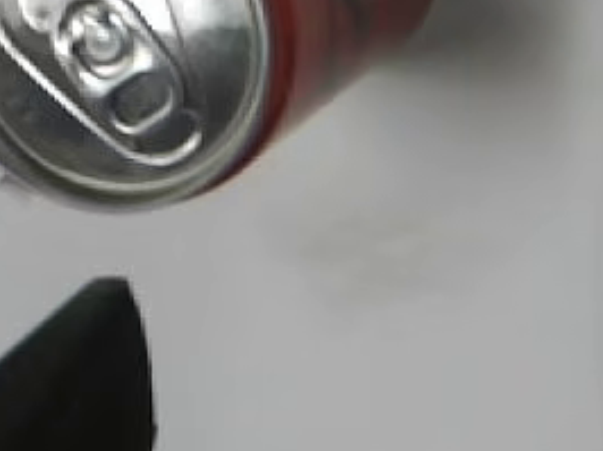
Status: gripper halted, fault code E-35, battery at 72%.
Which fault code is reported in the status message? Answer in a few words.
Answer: Fault code E-35
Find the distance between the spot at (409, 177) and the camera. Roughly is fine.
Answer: 31 cm
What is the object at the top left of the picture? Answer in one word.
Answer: Can
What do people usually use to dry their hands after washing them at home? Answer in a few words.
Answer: A hand towel
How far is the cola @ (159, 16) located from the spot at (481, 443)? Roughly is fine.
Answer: 20 cm
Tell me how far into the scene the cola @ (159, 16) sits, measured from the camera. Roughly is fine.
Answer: 17 cm
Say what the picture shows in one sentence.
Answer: The picture shows a close-up of a red and silver drink can on a light grey surface, with a black gripper tip nearby.
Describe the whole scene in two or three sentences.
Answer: A red drink can with a silver top lies on a pale, plain surface, with its pull tab facing the camera. A dark, pointed shape, probably part of the gripper, reaches in from the lower left. The rest of the view is mostly empty and slightly blurry.
